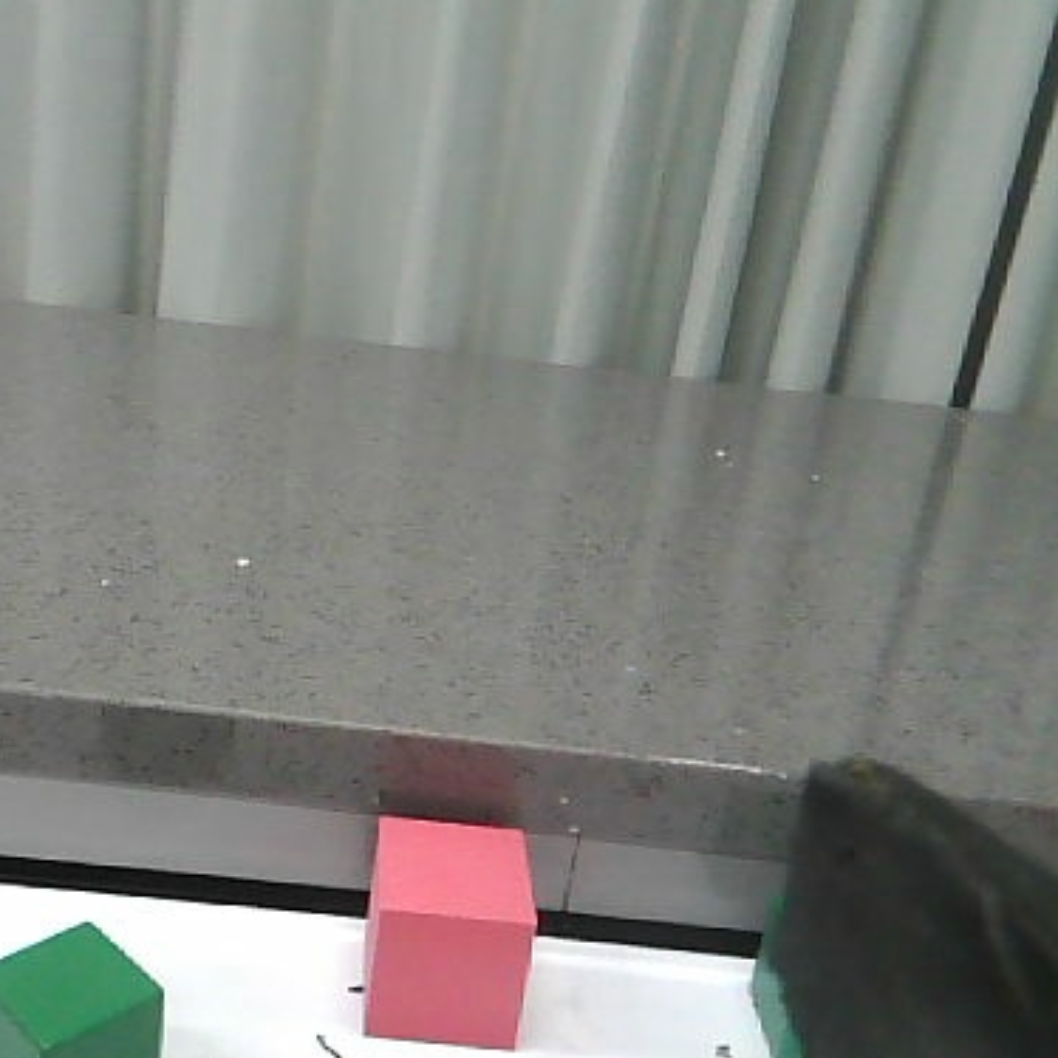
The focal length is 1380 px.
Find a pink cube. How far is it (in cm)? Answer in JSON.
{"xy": [454, 920], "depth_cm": 51.4}
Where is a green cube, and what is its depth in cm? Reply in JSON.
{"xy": [63, 1011], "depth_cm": 46.3}
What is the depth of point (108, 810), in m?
0.593
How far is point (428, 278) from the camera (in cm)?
114.0
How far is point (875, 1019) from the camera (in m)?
0.091
